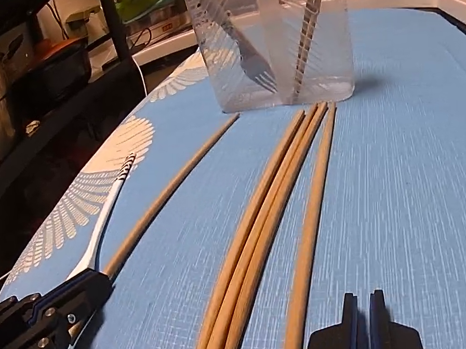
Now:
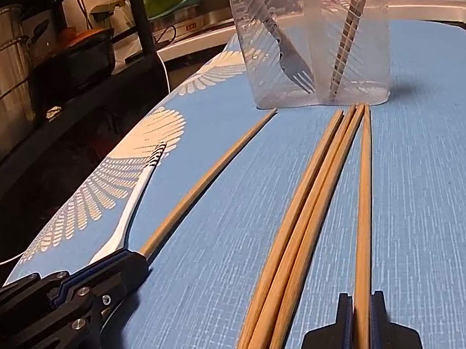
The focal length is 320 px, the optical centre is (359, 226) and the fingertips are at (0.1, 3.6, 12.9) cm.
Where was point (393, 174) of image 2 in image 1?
[349, 176]
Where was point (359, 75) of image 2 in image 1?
[319, 72]
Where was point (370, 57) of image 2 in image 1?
[329, 53]
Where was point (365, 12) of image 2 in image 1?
[322, 9]
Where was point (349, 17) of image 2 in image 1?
[307, 15]
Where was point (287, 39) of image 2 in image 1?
[246, 40]
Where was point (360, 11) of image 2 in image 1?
[317, 7]
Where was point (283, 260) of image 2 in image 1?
[235, 274]
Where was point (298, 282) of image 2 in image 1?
[248, 297]
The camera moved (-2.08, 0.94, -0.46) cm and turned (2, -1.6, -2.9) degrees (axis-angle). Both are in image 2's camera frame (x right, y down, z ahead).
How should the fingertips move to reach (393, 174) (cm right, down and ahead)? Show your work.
Match in image 1: (349, 176)
Lens distortion: small
Without the rotation = (349, 176) rotated by (-2, 1.6, 2.9) degrees = (360, 187)
Parallax in x = 360 - 393 = -33 px
Pixels from centre = 360 - 359 = 1 px
Depth = (focal length * move right - pixels from centre * move ahead) / parallax = (320 * (-2.08) - 1 * (-0.46)) / (-33) = (-665.6 - (-0.46)) / (-33) = -665.14 / (-33) = 20.2 cm
Right of the camera = (x - centre x) * depth / focal length = (393 - 359) * 20.2 / 320 = 2.1 cm
Down from the camera = (y - centre y) * depth / focal length = (174 - 226) * 20.2 / 320 = -3.3 cm
Offset = (right, down, depth) - fingertips = (2.1, -3.3, 20.2) - (0.1, 3.6, 12.9) = (2.0, -6.9, 7.3) cm
Between the fingers? no
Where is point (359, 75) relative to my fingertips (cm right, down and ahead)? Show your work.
Match in image 1: (319, 72)
Lens distortion: too large to triangulate
Estimated depth ~ 27.0 cm
Right of the camera ~ 0.0 cm
Down from the camera ~ -13.9 cm
Offset = (right, down, depth) - fingertips = (0.0, -13.9, 27.0) - (0.1, 3.6, 12.9) = (-0.1, -17.5, 14.1) cm
Between the fingers? no
